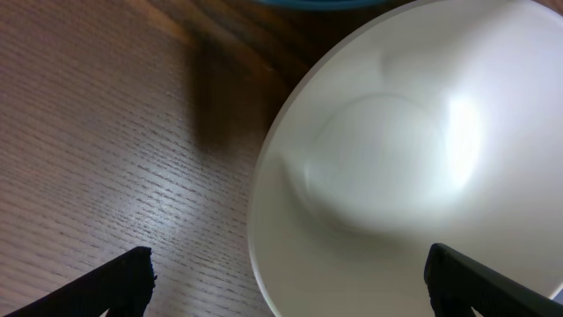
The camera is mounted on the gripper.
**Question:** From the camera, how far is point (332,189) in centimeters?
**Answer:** 18.0 cm.

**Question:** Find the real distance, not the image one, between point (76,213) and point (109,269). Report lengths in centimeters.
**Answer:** 10.9 cm.

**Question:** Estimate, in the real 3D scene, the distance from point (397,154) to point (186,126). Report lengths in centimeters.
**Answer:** 12.9 cm.

